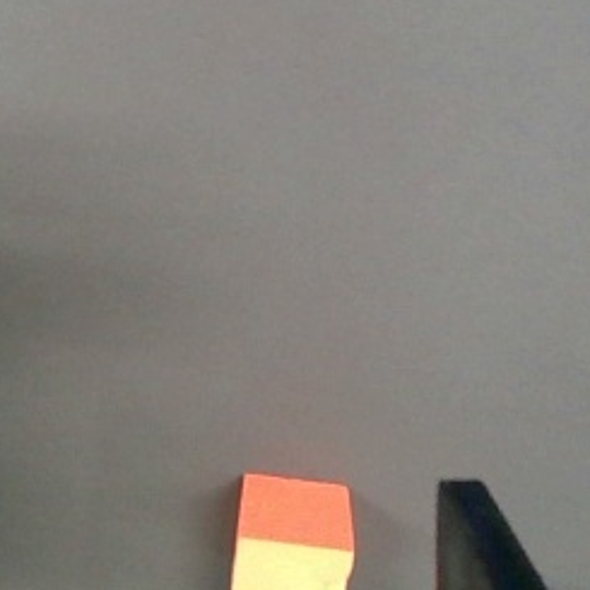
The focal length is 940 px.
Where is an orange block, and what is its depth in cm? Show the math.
Location: (292, 559)
Edges: (234, 554), (349, 568)
Apparent size = sqrt((349 - 234)**2 + (568 - 554)**2) = 116 px
Physical size ~ 6.0 cm
Distance from the camera = focal length * physical size / apparent size = 940 * 6.0 / 116 = 48.6 cm
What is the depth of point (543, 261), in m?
0.493
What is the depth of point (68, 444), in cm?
54.5
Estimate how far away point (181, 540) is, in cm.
55.5
